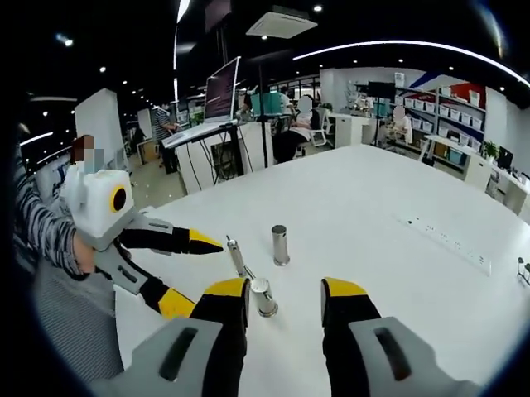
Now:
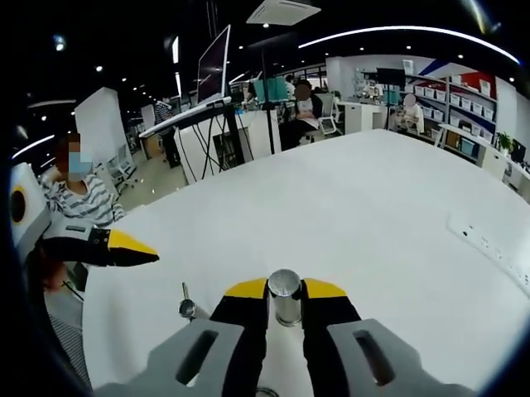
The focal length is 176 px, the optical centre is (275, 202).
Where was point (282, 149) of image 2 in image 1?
[276, 160]
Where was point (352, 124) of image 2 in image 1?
[342, 136]
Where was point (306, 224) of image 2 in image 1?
[292, 215]
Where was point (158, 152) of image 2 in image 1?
[154, 157]
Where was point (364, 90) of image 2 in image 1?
[356, 102]
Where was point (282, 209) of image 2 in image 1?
[277, 206]
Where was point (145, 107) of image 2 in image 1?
[141, 110]
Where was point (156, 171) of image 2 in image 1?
[152, 176]
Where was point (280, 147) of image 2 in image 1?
[272, 157]
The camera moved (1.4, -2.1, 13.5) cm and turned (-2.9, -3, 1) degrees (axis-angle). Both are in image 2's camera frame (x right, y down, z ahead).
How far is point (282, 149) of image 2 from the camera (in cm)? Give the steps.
In image 1: (276, 160)
Lens distortion: small
Corrected for the turn = (276, 160) rotated by (2.9, 3, -1) degrees = (284, 150)
Shift in x = 284 - 282 = 2 px, too small to triangulate
Depth ≈ 209.8 cm
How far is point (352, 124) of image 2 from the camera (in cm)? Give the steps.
In image 1: (342, 136)
Lens distortion: too large to triangulate
Depth ≈ 275.8 cm
